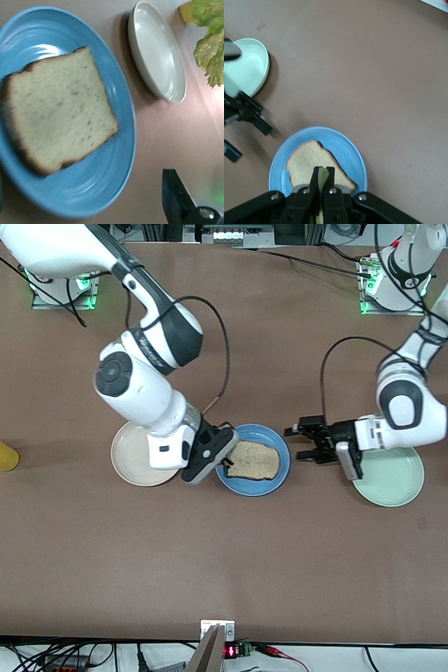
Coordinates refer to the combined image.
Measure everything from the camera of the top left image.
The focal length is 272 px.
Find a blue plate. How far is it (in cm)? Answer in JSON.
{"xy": [105, 183], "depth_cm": 26.7}
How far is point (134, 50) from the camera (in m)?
0.438
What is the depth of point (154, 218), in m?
0.355
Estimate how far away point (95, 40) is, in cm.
32.7
